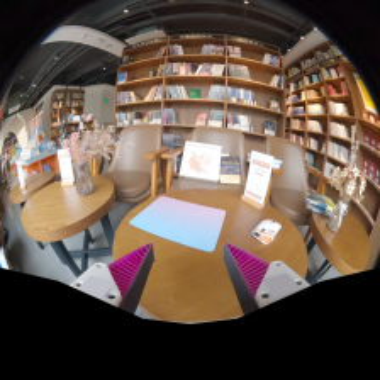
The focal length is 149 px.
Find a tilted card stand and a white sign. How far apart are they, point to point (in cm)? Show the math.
Tilted card stand: at (258, 178), depth: about 54.0 cm
White sign: at (202, 162), depth: about 110.1 cm
Offset in the image plane: about 24.0 cm
Depth offset = 110.1 - 54.0 = 56.1 cm
Straight-line distance = sqrt(offset in the image plane^2 + depth offset^2) = sqrt(24.0^2 + 56.1^2) = 61.0 cm
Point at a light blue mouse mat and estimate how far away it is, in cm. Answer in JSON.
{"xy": [178, 221], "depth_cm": 45.1}
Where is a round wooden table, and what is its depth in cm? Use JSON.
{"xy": [204, 269], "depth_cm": 29.5}
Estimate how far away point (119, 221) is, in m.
1.22
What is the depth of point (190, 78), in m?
1.65
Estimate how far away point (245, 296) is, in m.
0.07
